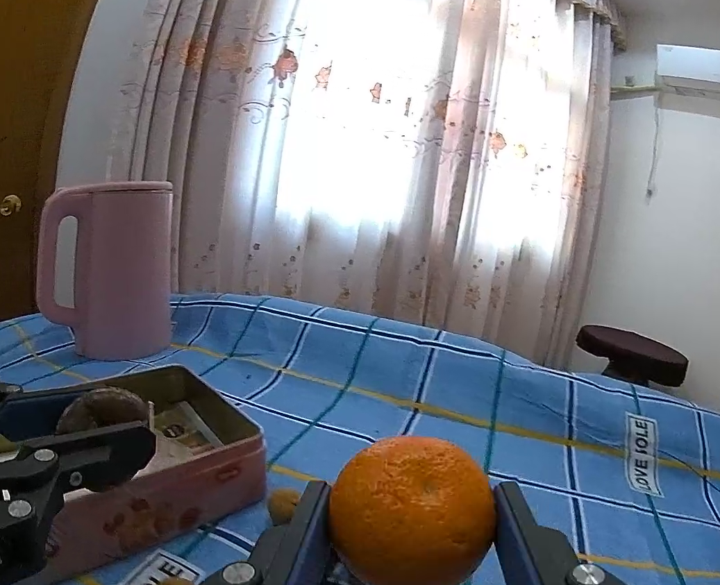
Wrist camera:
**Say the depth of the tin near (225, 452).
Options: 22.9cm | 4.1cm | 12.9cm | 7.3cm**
22.9cm

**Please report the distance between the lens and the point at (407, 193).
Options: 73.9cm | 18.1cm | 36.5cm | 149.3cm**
149.3cm

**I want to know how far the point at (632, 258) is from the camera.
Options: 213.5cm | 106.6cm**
213.5cm

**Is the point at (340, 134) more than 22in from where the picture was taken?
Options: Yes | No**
Yes

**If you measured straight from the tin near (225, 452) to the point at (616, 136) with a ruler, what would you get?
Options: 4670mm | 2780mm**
2780mm

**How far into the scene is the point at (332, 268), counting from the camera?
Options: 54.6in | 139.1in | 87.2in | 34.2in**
54.6in

